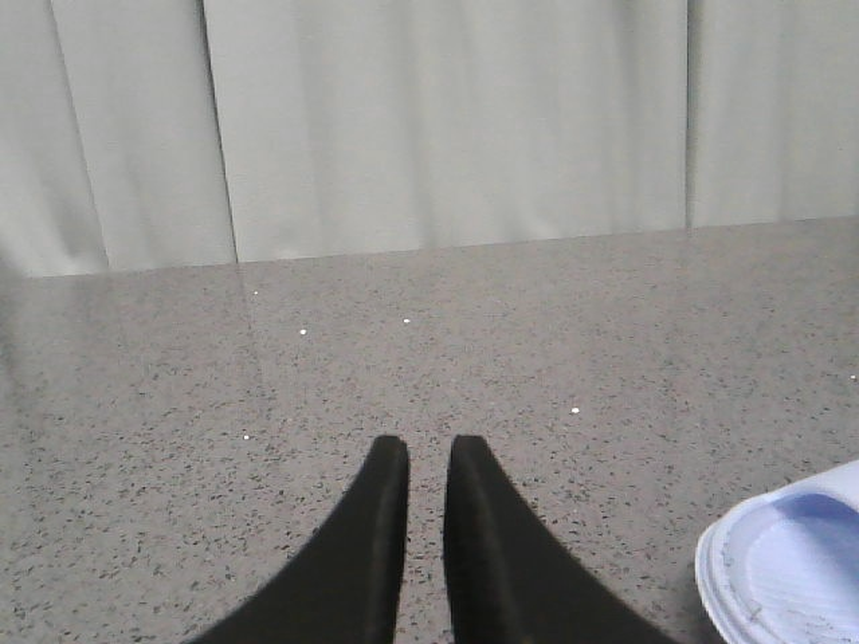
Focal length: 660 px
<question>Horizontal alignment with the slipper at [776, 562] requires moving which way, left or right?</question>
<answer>right</answer>
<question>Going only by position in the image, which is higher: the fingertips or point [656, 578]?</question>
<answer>the fingertips</answer>
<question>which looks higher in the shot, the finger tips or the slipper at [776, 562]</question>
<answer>the finger tips</answer>
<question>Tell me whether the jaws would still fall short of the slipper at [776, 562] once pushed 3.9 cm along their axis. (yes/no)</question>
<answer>yes</answer>
